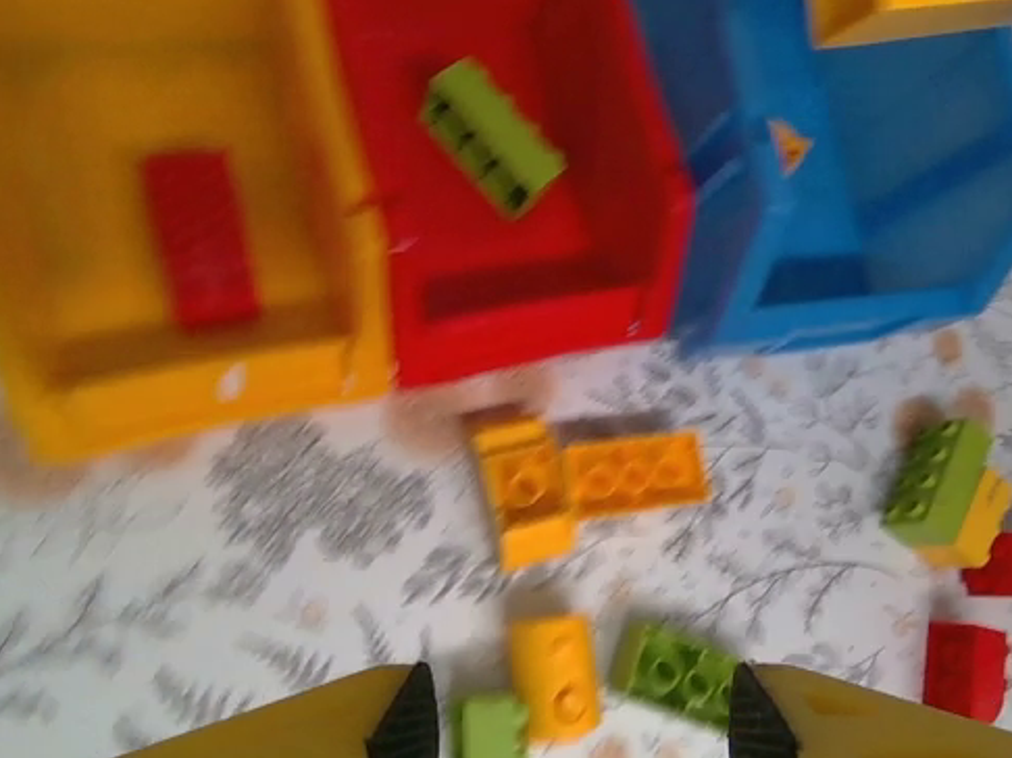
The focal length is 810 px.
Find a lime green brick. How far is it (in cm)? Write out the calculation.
Position in the image: (948, 457)
Edges: (911, 546), (962, 419)
Apparent size = √((962 - 911)² + (546 - 419)²) = 137 px
True size ≈ 6.9 cm
Depth = focal length · true size / apparent size = 810 · 6.9 / 137 = 40.8 cm
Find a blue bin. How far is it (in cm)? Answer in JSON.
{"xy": [925, 186], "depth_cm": 39.5}
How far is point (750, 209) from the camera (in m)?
0.29
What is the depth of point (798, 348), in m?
0.38
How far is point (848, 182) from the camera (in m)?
0.44
